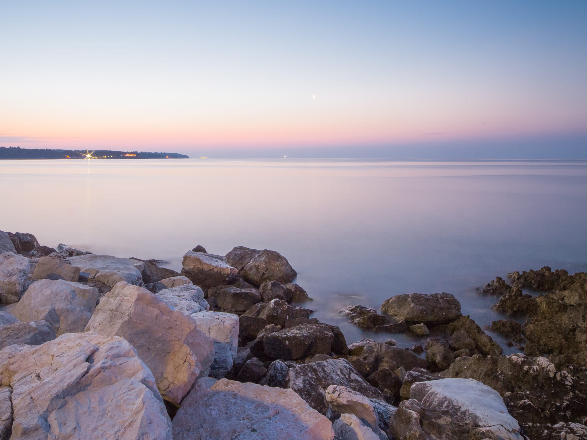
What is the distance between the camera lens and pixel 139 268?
8523mm

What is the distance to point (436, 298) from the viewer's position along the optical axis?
9.66 meters

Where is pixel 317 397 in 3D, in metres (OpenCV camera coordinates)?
(0.23, 1.88, 4.70)

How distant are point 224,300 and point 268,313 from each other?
5.06ft

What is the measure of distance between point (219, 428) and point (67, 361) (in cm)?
120

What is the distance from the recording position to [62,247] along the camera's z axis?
14245 millimetres

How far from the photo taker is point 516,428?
13.8 feet

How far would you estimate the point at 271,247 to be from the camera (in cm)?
1657

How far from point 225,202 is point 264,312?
21079mm

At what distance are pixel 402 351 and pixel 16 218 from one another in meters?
21.1

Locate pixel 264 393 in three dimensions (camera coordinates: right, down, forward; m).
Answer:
(-0.26, 1.45, 3.65)

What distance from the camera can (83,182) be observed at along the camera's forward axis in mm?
44731

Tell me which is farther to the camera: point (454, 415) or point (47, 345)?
point (454, 415)

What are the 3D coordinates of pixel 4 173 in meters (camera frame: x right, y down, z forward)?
(-41.17, -6.55, 56.84)

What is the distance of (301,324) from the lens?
24.8ft

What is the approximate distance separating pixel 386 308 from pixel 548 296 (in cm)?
332

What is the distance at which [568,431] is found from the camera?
4.57m

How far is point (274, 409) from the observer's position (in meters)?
3.48

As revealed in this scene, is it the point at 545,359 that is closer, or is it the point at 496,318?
the point at 545,359

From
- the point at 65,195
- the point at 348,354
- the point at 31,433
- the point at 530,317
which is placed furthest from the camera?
the point at 65,195

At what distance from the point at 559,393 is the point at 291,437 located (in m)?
3.51

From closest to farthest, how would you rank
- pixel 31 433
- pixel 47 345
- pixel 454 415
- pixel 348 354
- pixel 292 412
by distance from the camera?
pixel 31 433, pixel 47 345, pixel 292 412, pixel 454 415, pixel 348 354

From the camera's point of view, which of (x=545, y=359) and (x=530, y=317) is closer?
(x=545, y=359)
